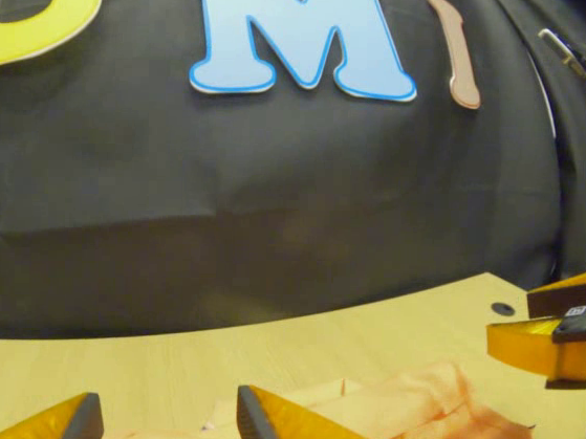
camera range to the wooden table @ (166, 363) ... 36.4 cm.
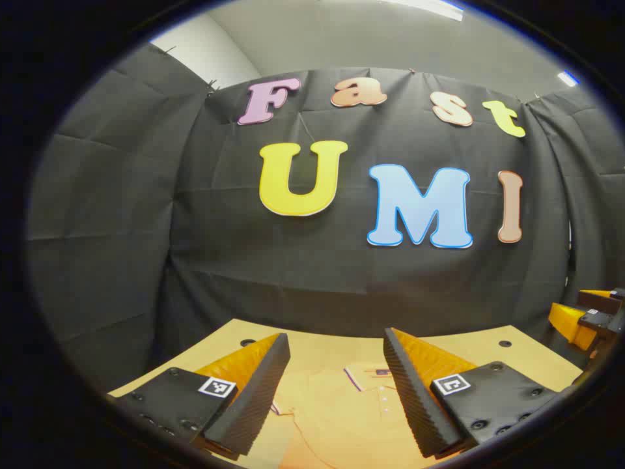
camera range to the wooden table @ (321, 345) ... 56.8 cm.
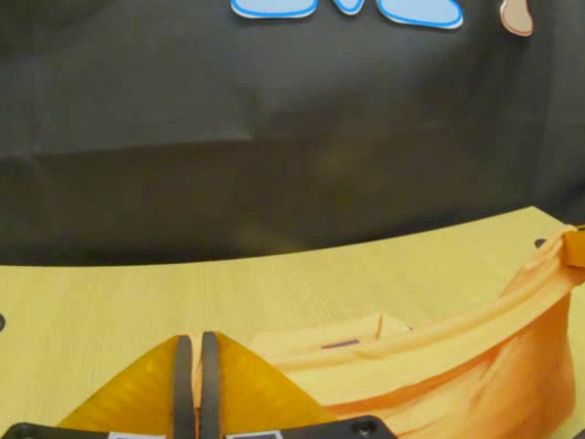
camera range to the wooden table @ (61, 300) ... 37.5 cm.
